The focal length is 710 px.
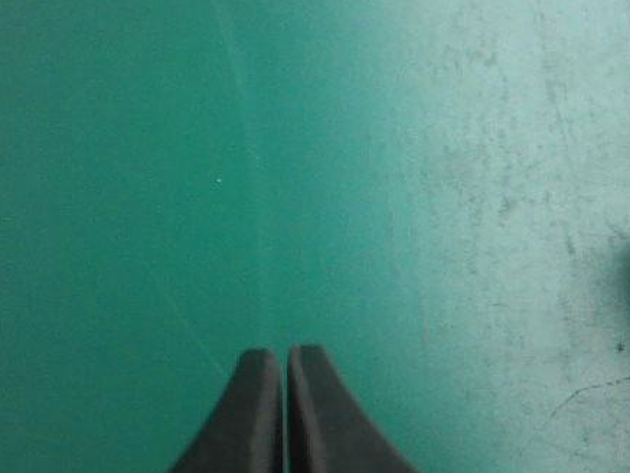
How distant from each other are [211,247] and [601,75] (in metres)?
0.208

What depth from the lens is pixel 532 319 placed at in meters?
0.329

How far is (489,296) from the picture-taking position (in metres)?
0.335

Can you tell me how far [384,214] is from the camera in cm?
35.3

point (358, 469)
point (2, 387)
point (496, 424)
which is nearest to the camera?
point (358, 469)

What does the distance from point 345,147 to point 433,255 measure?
7.2cm

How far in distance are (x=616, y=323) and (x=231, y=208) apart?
0.188m

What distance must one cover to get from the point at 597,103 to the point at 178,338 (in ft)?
0.766

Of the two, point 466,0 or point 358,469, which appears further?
point 466,0

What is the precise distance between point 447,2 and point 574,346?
7.22 inches

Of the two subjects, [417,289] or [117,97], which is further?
[117,97]

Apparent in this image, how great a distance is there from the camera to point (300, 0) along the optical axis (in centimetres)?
39.1

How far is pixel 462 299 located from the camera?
1.104ft

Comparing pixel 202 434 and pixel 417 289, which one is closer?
pixel 202 434

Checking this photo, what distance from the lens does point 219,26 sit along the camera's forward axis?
0.397m

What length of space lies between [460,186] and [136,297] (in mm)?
174

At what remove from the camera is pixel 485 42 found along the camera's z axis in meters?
0.365

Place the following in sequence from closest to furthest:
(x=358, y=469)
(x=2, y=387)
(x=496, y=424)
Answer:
(x=358, y=469) → (x=496, y=424) → (x=2, y=387)

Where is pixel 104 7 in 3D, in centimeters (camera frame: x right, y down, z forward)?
(-12.5, -13.6, 41.5)

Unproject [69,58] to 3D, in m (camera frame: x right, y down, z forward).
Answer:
(-0.144, -0.105, 0.411)

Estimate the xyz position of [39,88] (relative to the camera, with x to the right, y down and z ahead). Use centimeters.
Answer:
(-16.2, -8.7, 41.0)

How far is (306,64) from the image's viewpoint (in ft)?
1.250

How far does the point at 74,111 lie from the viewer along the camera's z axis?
0.402 m
